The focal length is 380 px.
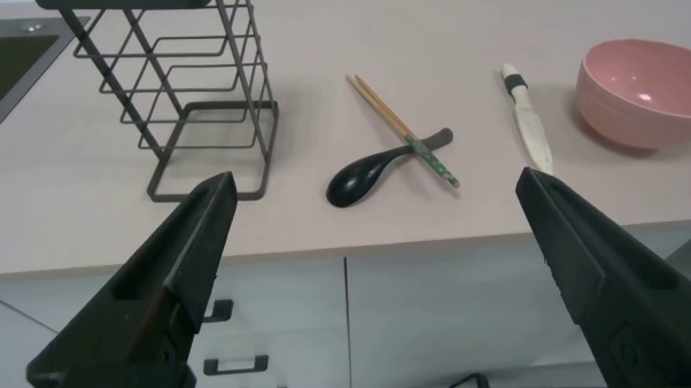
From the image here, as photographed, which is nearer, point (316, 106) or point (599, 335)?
point (599, 335)

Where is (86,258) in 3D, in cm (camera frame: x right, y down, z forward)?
(-23.0, 5.8, 33.2)

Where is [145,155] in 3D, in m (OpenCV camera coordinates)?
(-0.224, -0.043, 0.420)

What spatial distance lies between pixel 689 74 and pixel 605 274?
502mm

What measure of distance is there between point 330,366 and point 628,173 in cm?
58.2

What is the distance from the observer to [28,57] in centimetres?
57.4

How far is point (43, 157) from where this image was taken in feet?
1.37

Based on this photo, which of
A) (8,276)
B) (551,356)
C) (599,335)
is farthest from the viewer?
(551,356)

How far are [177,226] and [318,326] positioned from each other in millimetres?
467

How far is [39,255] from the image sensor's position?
0.33 metres

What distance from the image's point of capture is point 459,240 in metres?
0.34

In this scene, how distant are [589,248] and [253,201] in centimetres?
32.0

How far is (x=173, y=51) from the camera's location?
583mm

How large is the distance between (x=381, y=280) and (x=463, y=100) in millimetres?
258

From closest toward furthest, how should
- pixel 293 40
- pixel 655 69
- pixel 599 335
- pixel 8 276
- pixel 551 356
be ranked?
1. pixel 599 335
2. pixel 8 276
3. pixel 655 69
4. pixel 293 40
5. pixel 551 356

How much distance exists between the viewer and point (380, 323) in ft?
1.78

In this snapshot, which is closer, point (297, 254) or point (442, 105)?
point (297, 254)

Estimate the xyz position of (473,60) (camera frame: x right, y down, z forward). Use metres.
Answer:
(0.194, -0.202, 0.565)

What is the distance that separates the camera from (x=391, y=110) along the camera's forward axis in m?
0.47

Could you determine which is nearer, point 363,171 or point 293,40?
point 363,171

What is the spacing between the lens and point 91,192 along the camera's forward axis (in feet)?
1.26

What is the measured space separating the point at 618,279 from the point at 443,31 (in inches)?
24.93

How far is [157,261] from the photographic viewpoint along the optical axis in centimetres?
8.9
